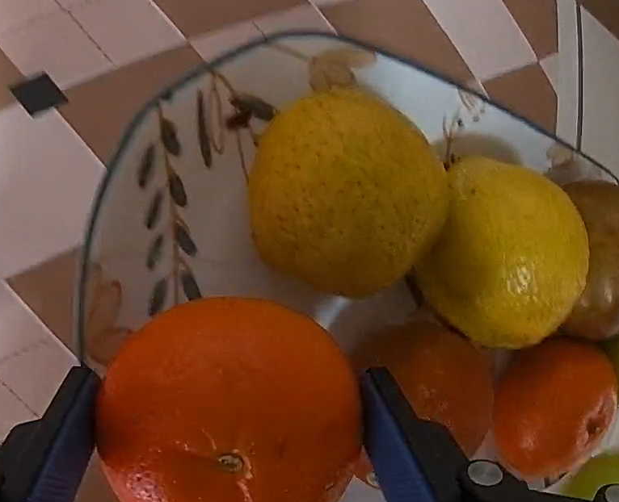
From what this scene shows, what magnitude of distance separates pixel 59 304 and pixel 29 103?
0.065 meters

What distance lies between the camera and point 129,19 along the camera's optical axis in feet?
0.467

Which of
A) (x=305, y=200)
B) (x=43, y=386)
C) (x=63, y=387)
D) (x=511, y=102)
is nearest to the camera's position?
(x=63, y=387)

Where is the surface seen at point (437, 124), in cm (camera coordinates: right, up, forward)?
(4.7, 4.5, 17.2)

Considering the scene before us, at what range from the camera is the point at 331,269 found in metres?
0.122

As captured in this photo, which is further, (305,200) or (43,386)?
(43,386)

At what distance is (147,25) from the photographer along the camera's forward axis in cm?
14.5

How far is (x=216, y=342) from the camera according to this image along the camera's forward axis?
0.322 feet

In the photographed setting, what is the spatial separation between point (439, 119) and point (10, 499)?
16.9 cm

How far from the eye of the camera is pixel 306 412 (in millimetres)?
97

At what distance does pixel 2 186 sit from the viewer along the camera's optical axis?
13.0cm

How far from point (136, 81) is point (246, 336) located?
9.5 cm

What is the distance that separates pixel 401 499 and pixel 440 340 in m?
0.068

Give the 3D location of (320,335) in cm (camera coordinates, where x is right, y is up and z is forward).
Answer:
(0.3, -1.9, 11.0)

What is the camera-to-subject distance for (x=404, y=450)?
0.283 feet

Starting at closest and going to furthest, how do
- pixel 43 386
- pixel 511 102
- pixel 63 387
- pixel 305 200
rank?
pixel 63 387 → pixel 305 200 → pixel 43 386 → pixel 511 102

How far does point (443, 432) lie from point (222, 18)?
0.143 meters

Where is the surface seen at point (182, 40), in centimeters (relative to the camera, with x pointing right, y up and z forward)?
(-4.1, 7.0, 15.0)

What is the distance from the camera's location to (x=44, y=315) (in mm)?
138

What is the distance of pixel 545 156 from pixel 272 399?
0.162 meters

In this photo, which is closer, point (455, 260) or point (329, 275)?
point (329, 275)

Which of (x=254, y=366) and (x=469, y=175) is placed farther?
(x=469, y=175)

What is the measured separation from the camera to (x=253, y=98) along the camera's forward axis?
0.471 feet
